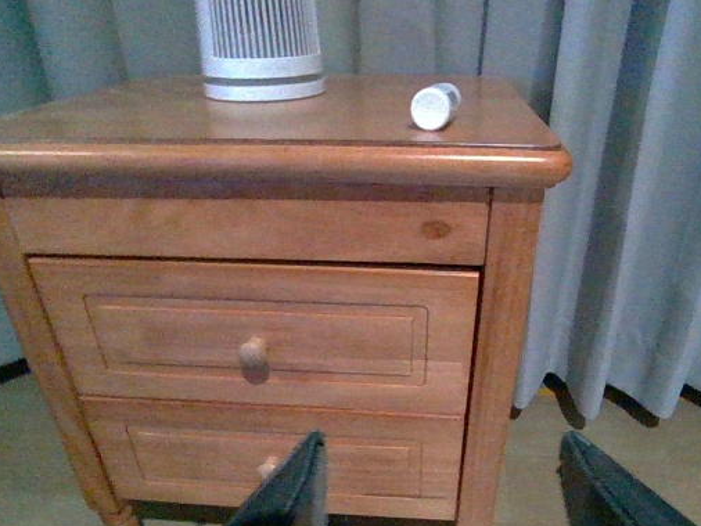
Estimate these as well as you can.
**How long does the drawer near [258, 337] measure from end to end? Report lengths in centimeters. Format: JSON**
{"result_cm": 38.2}

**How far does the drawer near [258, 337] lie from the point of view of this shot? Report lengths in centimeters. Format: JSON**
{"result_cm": 49.0}

